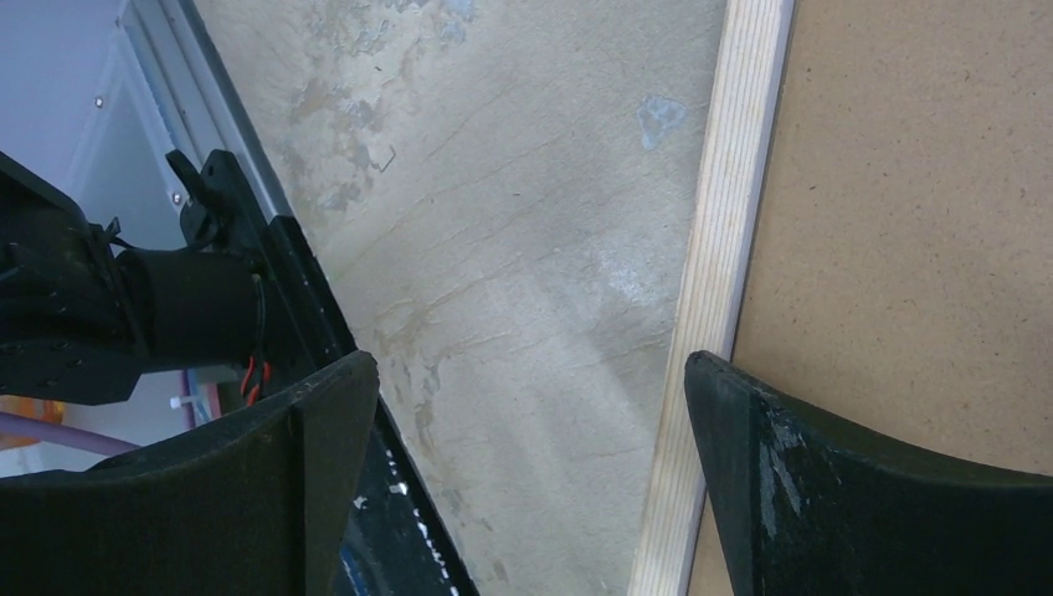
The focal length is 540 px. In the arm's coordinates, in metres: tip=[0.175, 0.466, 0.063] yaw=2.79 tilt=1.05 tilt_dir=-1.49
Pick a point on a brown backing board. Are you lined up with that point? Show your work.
Brown backing board: at (897, 322)
Going straight down, the gripper lands at: (615, 351)
Error right in the image ≈ 0.084 m
Error up in the image ≈ 0.010 m
Image right, in the arm's axes = (cos(yaw), sin(yaw)) = (cos(2.79), sin(2.79)) = (-0.939, 0.344)
Image up, in the arm's axes = (-sin(yaw), cos(yaw)) = (-0.344, -0.939)
Move = error right × image right + error up × image up = 0.084 × (-0.939, 0.344) + 0.010 × (-0.344, -0.939) = (-0.082, 0.020) m
New position = tip + move = (0.175, 0.466) + (-0.082, 0.020) = (0.093, 0.486) m
Distance to move = √((-0.082)² + 0.020²) = 0.084 m
Lined up (within 0.02 m)? 0.084 ≥ 0.02, so no
